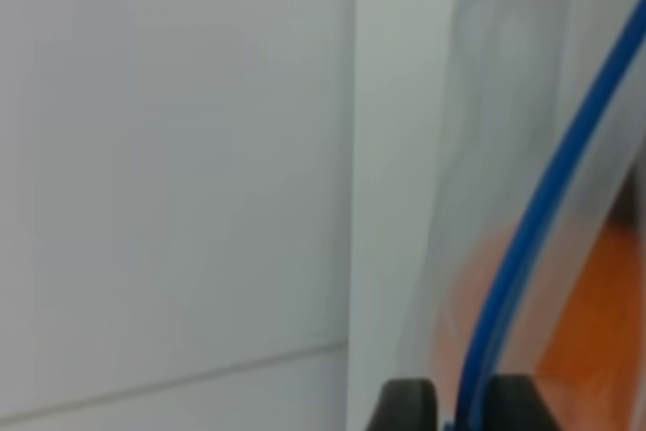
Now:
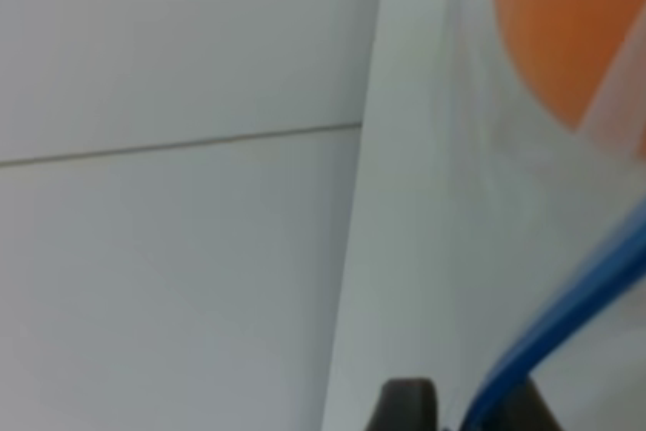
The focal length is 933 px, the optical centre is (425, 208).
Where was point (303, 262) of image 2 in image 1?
out of view
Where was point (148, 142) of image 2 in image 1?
[177, 385]
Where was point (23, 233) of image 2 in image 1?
out of view
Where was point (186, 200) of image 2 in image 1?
out of view
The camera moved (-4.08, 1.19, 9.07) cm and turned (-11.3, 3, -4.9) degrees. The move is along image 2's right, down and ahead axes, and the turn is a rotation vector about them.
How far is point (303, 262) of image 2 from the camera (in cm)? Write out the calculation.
Match in image 1: out of view, so can't triangulate
Depth by eye ≈ 50.3 cm
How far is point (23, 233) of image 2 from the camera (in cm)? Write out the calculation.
Match in image 1: out of view, so can't triangulate
Depth by eye ≈ 44.2 cm
